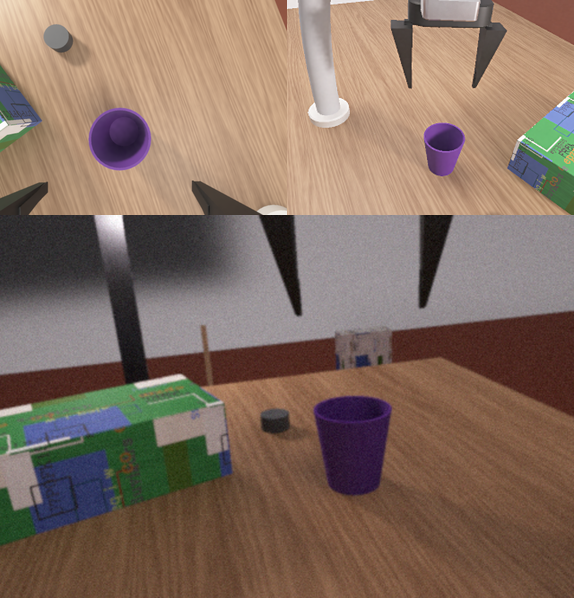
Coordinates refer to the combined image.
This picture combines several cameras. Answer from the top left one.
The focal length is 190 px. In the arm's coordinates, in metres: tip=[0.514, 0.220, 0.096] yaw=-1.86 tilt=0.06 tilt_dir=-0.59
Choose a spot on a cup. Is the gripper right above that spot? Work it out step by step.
Cup: at (120, 139)
Going straight down, the gripper lands at: (129, 142)
Error right in the picture ≈ -0.015 m
Error up in the picture ≈ 0.007 m
Picture right, in the arm's axes = (cos(yaw), sin(yaw)) = (cos(-1.86), sin(-1.86)) = (-0.285, -0.958)
Picture up, in the arm's axes = (-sin(yaw), cos(yaw)) = (0.958, -0.285)
Move = error right × picture right + error up × picture up = -0.015 × (-0.285, -0.958) + 0.007 × (0.958, -0.285) = (0.011, 0.012) m
Goal = tip + move = (0.514, 0.220) + (0.011, 0.012) = (0.525, 0.232) m
Distance to move = √(0.011² + 0.012²) = 0.016 m
Lined up (within 0.02 m)? 0.016 < 0.02, so yes
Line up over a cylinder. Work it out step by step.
Cylinder: at (58, 38)
Going straight down, the gripper lands at: (129, 142)
Error right in the picture ≈ -0.108 m
Error up in the picture ≈ 0.164 m
Picture right, in the arm's axes = (cos(yaw), sin(yaw)) = (cos(-1.86), sin(-1.86)) = (-0.285, -0.958)
Picture up, in the arm's axes = (-sin(yaw), cos(yaw)) = (0.958, -0.285)
Move = error right × picture right + error up × picture up = -0.108 × (-0.285, -0.958) + 0.164 × (0.958, -0.285) = (0.188, 0.057) m
Goal = tip + move = (0.514, 0.220) + (0.188, 0.057) = (0.702, 0.277) m
Distance to move = √(0.188² + 0.057²) = 0.196 m
Already lined up (within 0.02 m)? 0.196 ≥ 0.02, so no
